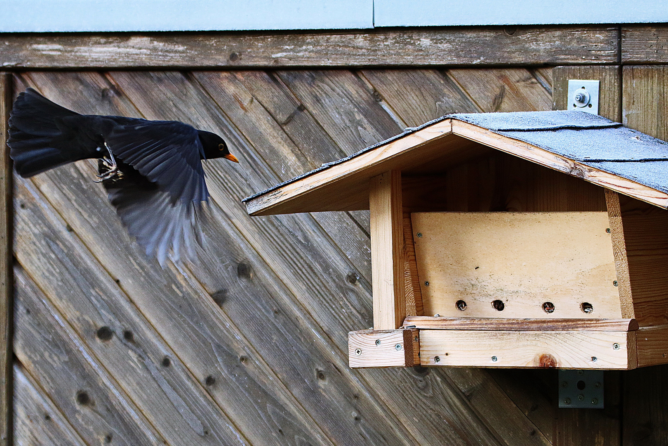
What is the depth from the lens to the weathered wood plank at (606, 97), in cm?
451.5
